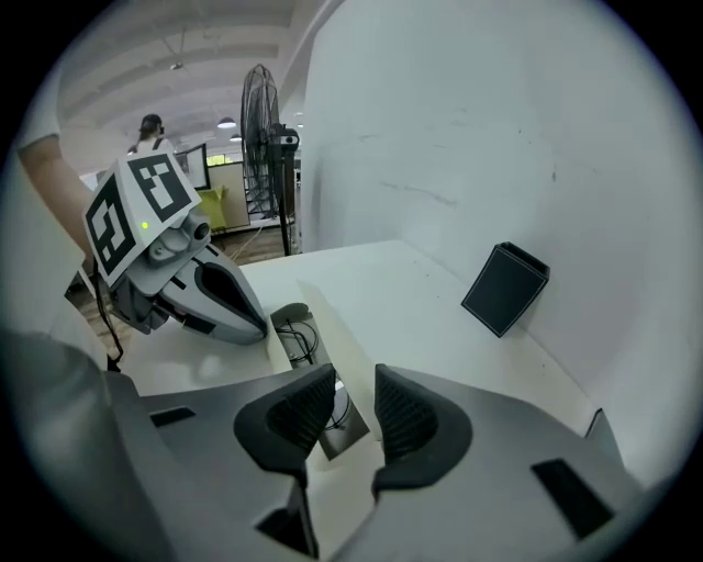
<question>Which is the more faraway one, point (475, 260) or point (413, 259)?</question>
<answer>point (413, 259)</answer>
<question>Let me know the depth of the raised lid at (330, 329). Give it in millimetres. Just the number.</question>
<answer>211</answer>
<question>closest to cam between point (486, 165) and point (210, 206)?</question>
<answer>point (486, 165)</answer>
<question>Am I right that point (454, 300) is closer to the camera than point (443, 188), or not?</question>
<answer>Yes.</answer>
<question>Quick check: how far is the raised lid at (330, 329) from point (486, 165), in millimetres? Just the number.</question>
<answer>404</answer>
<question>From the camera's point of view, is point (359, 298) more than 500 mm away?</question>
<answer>No.</answer>
